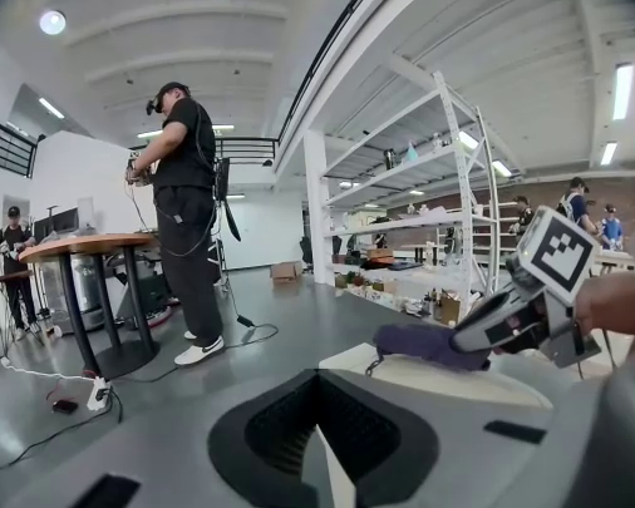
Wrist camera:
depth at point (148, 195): 2.712m
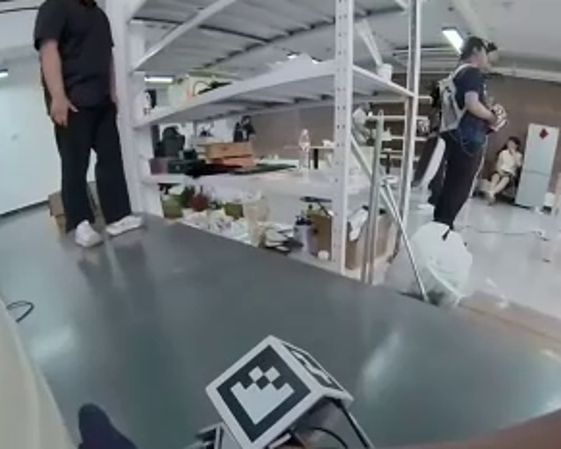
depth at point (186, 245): 1.503m
